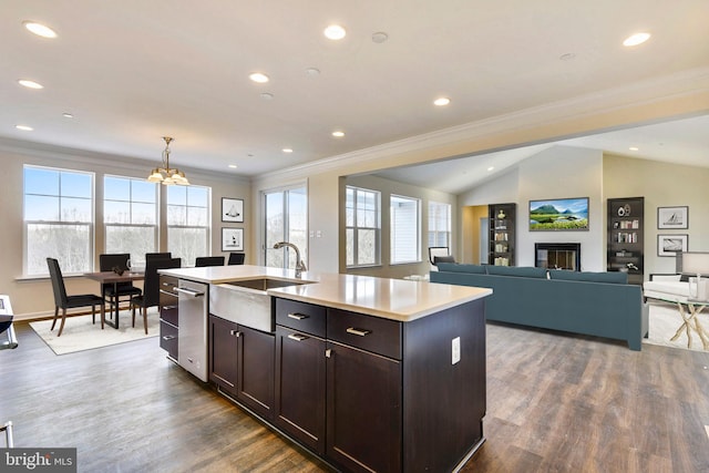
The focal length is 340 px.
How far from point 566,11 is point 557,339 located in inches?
141

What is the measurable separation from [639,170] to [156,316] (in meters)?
10.4

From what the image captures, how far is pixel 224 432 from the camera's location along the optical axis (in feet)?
7.11

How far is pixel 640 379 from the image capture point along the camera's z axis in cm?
297

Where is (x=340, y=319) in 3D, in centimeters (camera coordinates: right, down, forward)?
(-7, 43, 172)

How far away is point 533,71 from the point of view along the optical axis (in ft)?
9.12

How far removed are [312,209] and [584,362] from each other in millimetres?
4580

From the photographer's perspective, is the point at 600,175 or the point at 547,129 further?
the point at 600,175

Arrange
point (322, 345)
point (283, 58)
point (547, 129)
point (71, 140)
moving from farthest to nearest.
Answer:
point (71, 140), point (547, 129), point (283, 58), point (322, 345)

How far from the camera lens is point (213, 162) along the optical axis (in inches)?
242

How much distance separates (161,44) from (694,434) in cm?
442

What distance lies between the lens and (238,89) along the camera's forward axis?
313 centimetres

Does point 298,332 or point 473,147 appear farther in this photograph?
point 473,147

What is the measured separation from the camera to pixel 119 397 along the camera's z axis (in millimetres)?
2625

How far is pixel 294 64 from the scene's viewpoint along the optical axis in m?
2.70

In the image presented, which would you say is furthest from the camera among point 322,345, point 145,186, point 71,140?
point 145,186

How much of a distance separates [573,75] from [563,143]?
5917mm

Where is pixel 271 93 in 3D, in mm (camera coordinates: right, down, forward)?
(-795, -1376, 3229)

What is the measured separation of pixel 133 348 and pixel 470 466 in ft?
12.0

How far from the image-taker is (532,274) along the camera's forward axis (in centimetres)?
446

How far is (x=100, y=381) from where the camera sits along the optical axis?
2.90m

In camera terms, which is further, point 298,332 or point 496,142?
point 496,142

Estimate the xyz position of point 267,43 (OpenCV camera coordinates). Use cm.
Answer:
(-62, -138, 239)
